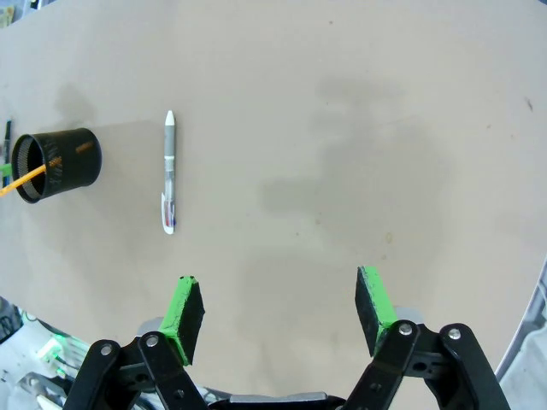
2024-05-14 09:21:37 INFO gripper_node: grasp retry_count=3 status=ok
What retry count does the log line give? 3
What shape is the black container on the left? Cylindrical
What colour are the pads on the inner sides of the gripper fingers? Bright green
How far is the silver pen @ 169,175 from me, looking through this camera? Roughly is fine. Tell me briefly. It's 0.34m away.
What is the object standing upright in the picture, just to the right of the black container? A pen
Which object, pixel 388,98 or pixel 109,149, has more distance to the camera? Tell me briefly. That would be pixel 109,149.
